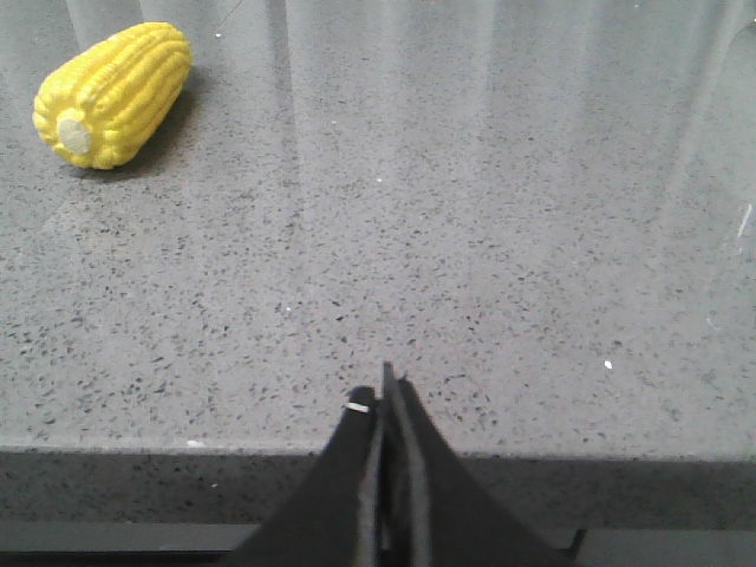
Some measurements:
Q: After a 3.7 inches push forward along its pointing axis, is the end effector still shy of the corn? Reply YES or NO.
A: YES
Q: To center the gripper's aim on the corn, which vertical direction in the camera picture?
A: That's a move up.
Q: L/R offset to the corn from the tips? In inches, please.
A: 5.1 inches to the left, more or less.
